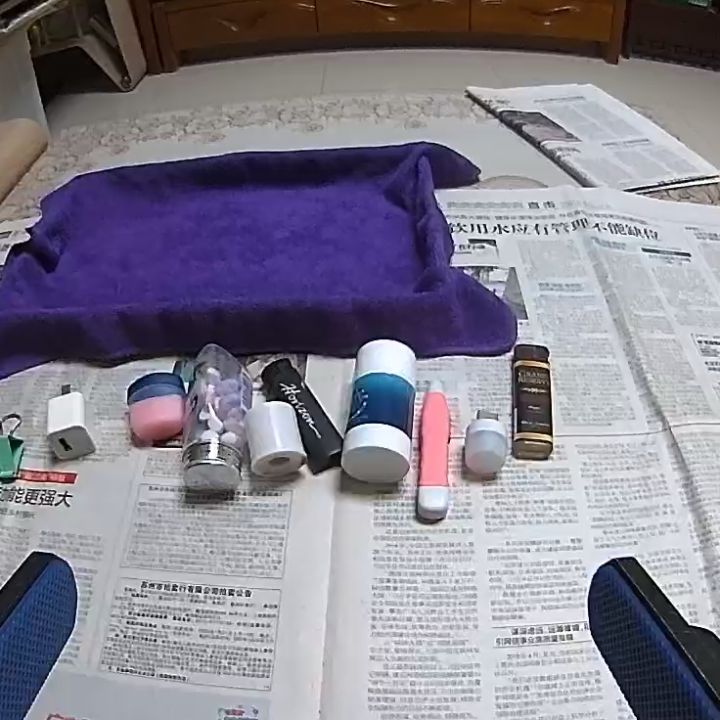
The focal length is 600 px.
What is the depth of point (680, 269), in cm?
42.4
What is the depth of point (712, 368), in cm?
35.0
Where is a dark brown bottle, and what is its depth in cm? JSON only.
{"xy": [530, 404], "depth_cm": 33.5}
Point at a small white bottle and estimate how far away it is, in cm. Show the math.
Location: (485, 441)
Edges: (486, 418), (486, 479)
Apparent size = 479 - 418 = 61 px
Actual size ≈ 3.3 cm
Distance from the camera = focal length * actual size / apparent size = 600 * 3.3 / 61 = 32.5 cm
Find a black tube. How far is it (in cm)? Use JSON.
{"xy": [305, 418], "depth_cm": 33.9}
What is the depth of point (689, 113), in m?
1.617
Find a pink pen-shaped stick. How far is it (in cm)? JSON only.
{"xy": [433, 449], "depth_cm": 31.7}
